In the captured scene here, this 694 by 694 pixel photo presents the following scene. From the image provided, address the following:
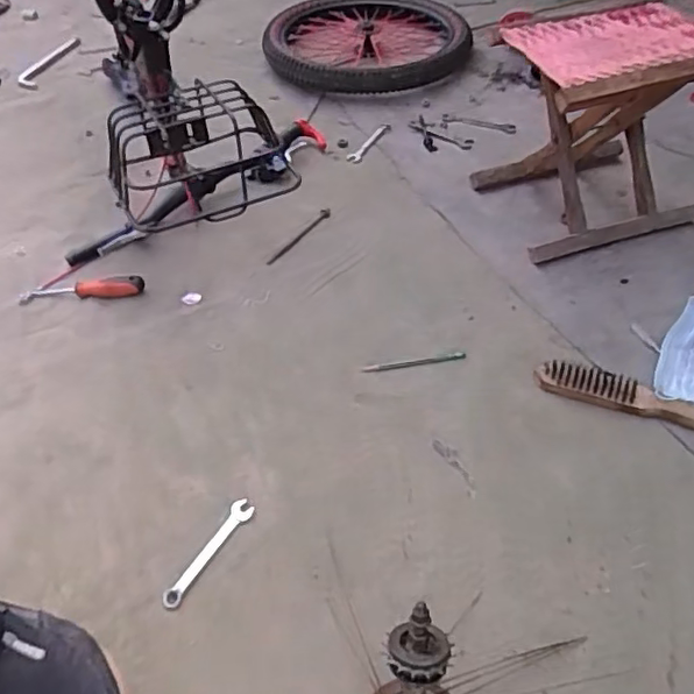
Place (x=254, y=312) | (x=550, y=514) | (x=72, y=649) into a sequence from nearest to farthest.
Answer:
(x=72, y=649), (x=550, y=514), (x=254, y=312)

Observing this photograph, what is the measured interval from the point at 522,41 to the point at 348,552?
2.465 feet

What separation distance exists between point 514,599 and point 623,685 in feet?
0.426

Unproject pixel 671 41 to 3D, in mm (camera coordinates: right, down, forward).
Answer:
(465, -438, 923)

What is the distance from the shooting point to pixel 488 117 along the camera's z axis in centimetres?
135.7

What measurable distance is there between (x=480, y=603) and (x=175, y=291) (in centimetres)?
66.4

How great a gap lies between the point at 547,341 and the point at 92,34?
57.58 inches

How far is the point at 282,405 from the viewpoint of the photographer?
917mm

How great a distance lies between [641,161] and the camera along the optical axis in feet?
3.484

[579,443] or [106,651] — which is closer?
[106,651]

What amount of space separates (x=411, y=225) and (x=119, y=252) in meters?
0.500

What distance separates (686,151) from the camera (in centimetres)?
121.2

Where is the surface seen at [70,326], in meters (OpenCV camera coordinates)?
(-0.434, -0.033, 1.060)

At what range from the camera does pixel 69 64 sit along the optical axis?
161.3cm

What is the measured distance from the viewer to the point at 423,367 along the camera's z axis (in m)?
0.946

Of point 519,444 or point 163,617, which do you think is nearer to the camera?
point 163,617

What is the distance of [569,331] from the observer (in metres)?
0.972

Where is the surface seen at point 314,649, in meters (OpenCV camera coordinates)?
(-0.033, 0.320, 0.717)

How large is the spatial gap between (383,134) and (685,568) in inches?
37.56

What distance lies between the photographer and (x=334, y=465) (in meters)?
0.852

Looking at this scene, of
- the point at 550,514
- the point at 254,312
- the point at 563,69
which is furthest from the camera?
the point at 254,312

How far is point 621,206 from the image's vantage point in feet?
3.742

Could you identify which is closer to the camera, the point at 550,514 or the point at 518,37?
the point at 550,514
